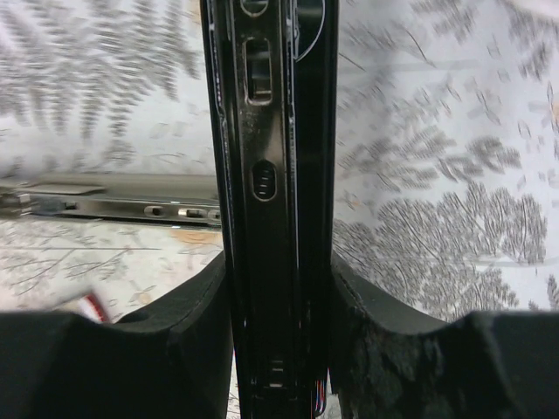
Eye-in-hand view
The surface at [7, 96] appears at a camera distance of 8.6 in.
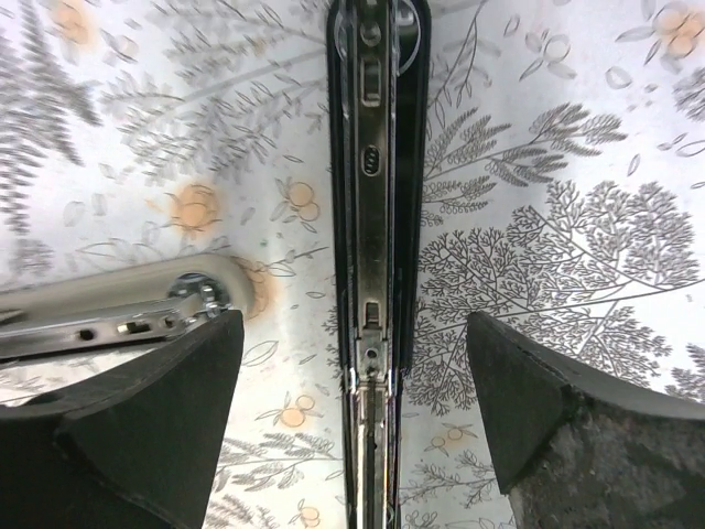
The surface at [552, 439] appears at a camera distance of 3.3 in.
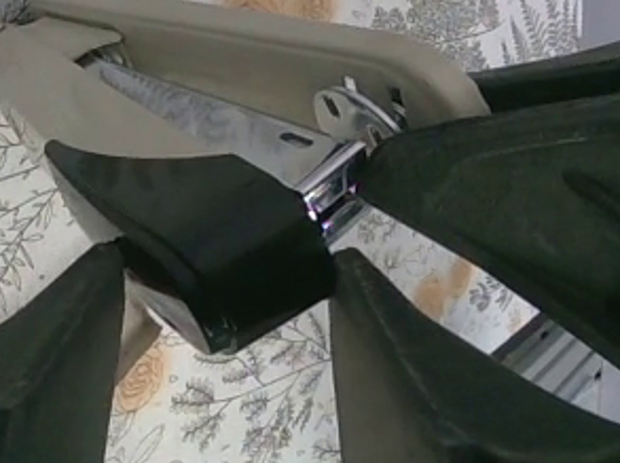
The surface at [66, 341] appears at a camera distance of 3.8 in.
